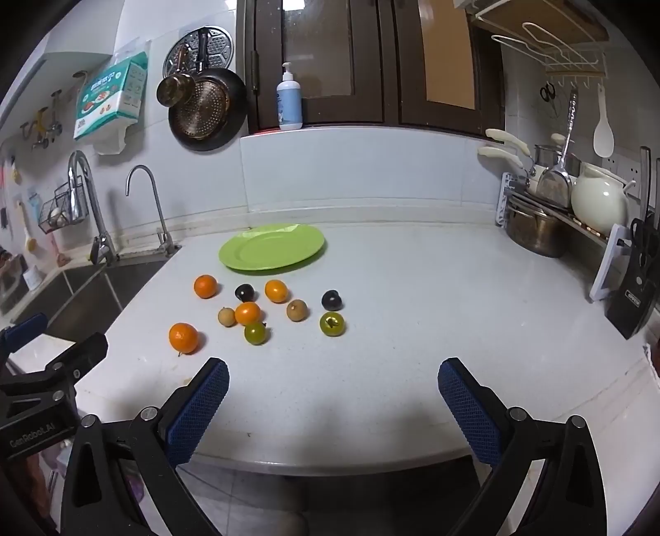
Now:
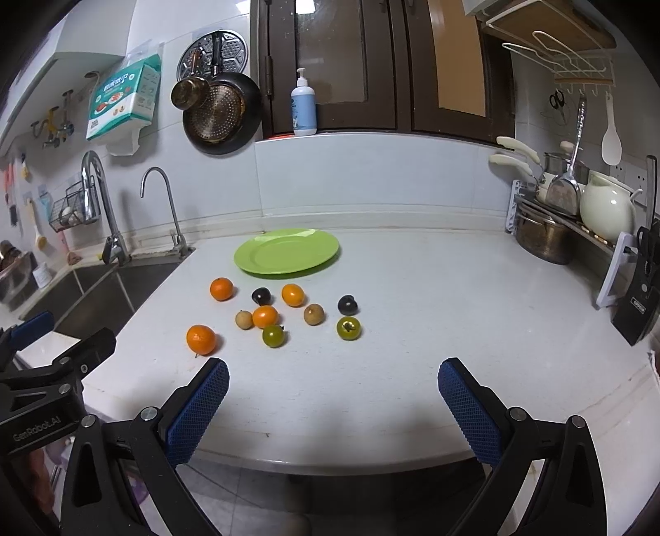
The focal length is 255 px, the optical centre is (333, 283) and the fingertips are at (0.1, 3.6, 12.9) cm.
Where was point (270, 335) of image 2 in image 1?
[252, 332]
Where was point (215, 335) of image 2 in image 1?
[198, 333]
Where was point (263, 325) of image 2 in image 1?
[245, 322]
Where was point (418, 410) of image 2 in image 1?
[408, 408]
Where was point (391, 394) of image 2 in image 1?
[379, 392]
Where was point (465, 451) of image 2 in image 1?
[460, 450]
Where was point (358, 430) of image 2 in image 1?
[347, 429]
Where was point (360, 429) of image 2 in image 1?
[349, 428]
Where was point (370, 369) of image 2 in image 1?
[356, 366]
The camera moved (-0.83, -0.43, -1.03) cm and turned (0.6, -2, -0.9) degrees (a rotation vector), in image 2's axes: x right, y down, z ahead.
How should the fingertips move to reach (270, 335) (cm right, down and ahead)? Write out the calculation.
In image 1: (252, 332)
Lens distortion: small
Without the rotation = (252, 332) rotated by (-0.6, 2, 0.9) degrees = (261, 333)
Parallax in x = 261 - 270 = -9 px, too small to triangulate
Estimated depth ≈ 29.6 cm
Right of the camera ≈ -7.6 cm
Down from the camera ≈ 6.3 cm
From the fingertips = (right, down, depth) - fingertips = (-7.6, 6.3, 29.6) - (0.1, 3.6, 12.9) = (-7.7, 2.7, 16.7) cm
Between the fingers? no
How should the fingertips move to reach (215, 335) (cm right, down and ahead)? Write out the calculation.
In image 1: (198, 333)
Lens distortion: too large to triangulate
Estimated depth ≈ 29.6 cm
Right of the camera ≈ -15.0 cm
Down from the camera ≈ 6.7 cm
From the fingertips = (right, down, depth) - fingertips = (-15.0, 6.7, 29.6) - (0.1, 3.6, 12.9) = (-15.1, 3.1, 16.7) cm
Between the fingers? no
